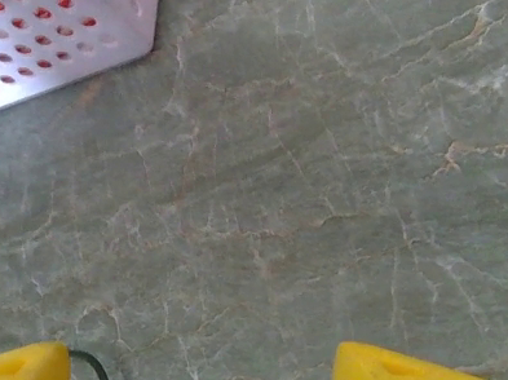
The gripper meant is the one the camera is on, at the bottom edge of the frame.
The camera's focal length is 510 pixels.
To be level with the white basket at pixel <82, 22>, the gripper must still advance 7.2 inches.
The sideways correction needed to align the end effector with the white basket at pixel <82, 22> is 2.3 inches left.
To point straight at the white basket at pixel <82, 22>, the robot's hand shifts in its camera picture up.
